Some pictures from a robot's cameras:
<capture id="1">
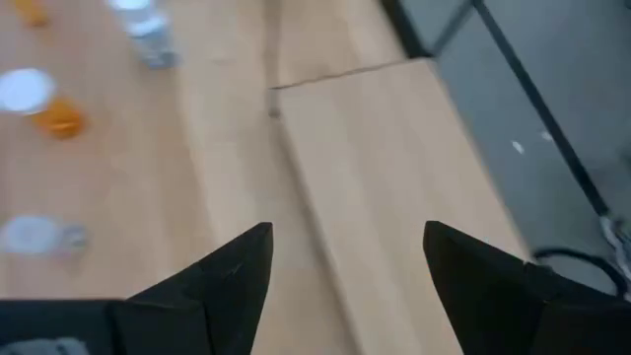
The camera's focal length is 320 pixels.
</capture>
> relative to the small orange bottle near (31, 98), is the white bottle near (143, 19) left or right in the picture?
Right
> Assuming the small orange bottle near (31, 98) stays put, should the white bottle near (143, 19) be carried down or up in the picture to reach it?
Down
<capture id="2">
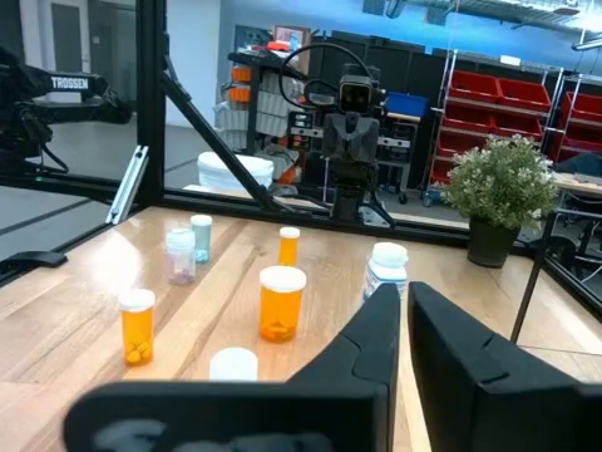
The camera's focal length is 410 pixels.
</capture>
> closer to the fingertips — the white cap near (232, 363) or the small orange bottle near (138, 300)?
The white cap
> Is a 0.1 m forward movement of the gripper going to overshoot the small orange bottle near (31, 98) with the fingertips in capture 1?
No
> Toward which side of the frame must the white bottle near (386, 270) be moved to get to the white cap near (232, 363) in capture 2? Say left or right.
Left
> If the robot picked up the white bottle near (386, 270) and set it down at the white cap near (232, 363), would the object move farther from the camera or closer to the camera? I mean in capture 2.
Closer
